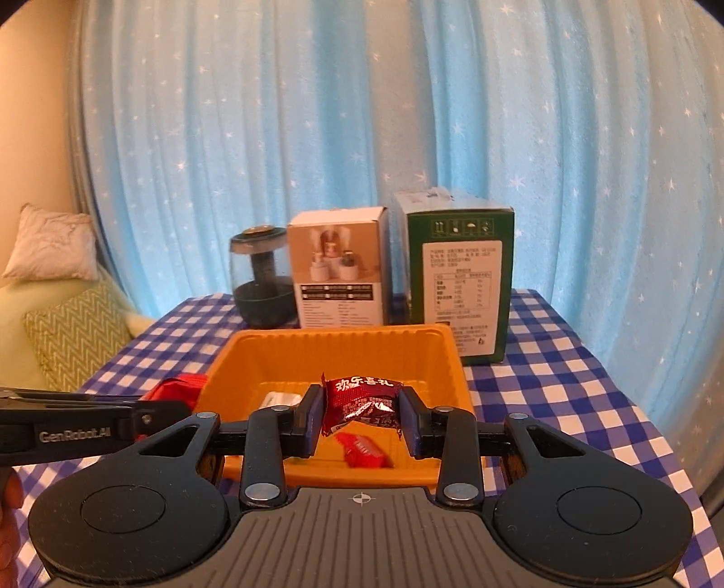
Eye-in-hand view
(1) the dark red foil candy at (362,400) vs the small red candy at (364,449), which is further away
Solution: small red candy
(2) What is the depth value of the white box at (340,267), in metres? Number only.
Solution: 0.48
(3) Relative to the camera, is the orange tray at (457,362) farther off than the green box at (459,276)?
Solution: no
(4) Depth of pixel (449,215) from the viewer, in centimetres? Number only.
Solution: 35
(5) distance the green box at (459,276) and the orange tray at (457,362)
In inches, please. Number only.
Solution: 4
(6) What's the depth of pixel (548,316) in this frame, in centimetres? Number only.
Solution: 53
